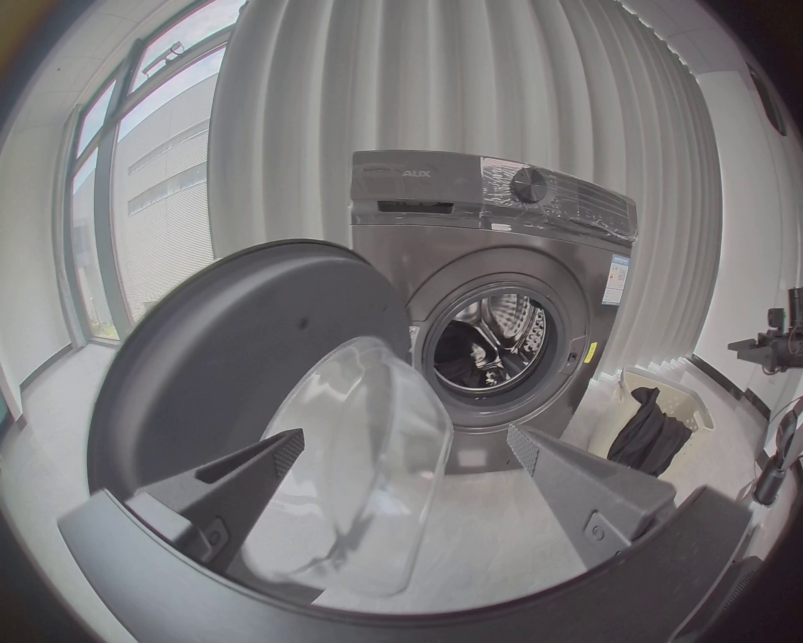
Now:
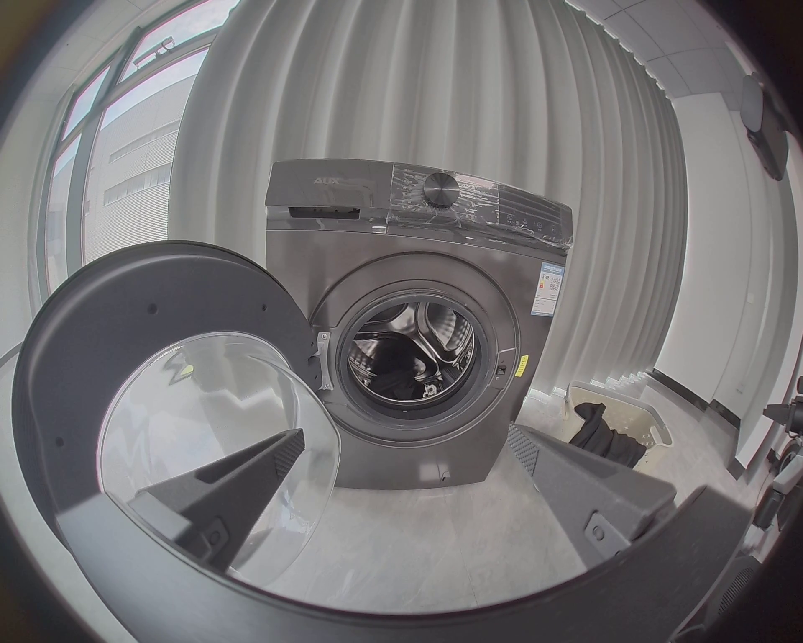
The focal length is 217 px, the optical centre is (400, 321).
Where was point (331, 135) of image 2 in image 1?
[380, 124]
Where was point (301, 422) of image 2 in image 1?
[416, 418]
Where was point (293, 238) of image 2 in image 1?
[383, 233]
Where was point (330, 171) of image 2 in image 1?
[419, 164]
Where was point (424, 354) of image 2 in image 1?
[485, 341]
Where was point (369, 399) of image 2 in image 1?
[444, 388]
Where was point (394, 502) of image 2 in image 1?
[460, 486]
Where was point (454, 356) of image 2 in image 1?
[513, 342]
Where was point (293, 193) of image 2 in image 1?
[382, 186]
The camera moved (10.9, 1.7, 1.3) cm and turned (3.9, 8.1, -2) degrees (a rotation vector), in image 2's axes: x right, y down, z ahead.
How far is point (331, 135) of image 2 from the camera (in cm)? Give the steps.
In image 1: (380, 124)
Lens distortion: too large to triangulate
Estimated depth ~ 57.7 cm
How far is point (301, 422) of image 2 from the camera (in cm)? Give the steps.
In image 1: (416, 418)
Lens distortion: too large to triangulate
Estimated depth ~ 25.8 cm
